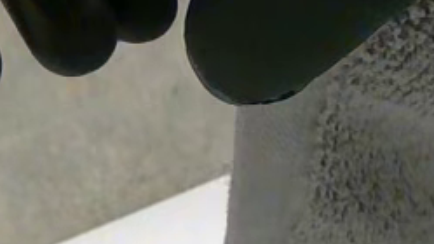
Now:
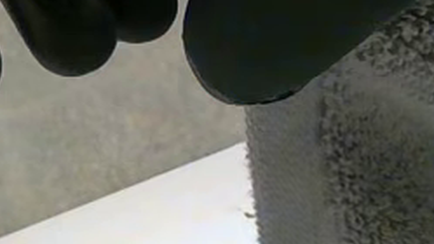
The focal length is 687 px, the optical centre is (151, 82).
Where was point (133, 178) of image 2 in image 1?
[117, 212]
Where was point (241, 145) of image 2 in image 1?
[228, 177]
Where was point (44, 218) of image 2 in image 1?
out of view
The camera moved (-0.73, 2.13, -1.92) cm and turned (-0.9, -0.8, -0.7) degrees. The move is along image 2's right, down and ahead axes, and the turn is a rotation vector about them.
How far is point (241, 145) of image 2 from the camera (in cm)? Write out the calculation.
Same point in image 1: (228, 177)
Lens distortion: small
Corrected for the turn = (228, 177) rotated by (0.9, 0.8, 0.7) degrees = (236, 167)
Shift in y = 167 - 145 = 22 px
Pixels from centre = 167 - 82 = 85 px
Depth = (focal length · move down - pixels from centre · move ahead) / shift = (687 · 2.13 - 85 · (-1.92)) / 22 = (1463.31 - (-163.2)) / 22 = 1626.51 / 22 = 73.9 cm
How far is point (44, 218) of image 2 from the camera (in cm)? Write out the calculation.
Same point in image 1: out of view, so can't triangulate
Depth ≈ 73.5 cm
